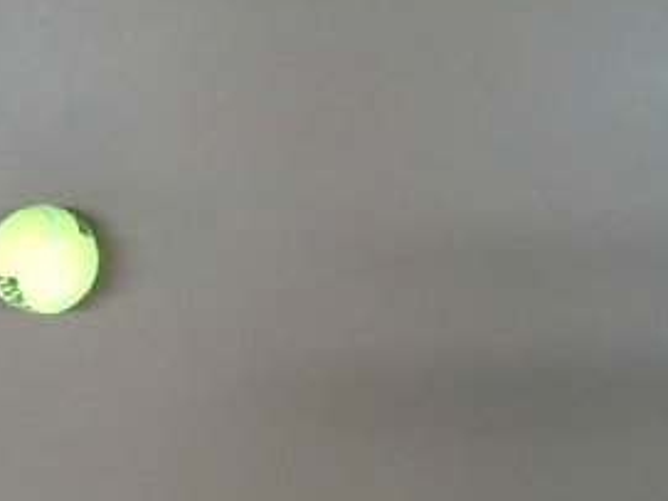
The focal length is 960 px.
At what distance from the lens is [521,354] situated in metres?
0.649

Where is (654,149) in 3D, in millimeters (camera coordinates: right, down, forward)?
(200, -64, 644)

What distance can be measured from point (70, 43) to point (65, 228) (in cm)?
12.1

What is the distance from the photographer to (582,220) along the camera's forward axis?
644 mm

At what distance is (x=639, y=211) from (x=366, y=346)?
195 millimetres

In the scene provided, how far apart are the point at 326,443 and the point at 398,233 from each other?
147mm

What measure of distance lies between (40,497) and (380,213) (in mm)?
296

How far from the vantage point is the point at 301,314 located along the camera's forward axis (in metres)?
0.630

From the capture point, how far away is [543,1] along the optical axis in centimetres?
62.6

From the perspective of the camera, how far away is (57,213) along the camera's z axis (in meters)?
0.575

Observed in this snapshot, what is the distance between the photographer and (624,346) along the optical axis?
657 mm

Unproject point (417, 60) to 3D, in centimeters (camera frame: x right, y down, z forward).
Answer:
(5.1, -12.0, 62.1)

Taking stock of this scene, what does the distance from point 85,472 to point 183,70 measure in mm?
275

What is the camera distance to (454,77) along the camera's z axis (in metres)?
0.624

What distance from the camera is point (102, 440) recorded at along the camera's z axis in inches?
24.59

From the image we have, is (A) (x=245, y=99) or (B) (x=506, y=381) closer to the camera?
(A) (x=245, y=99)

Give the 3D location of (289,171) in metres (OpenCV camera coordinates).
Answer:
(-0.030, -0.051, 0.619)

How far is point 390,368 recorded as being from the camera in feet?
2.102

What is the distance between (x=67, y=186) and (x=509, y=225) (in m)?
0.286
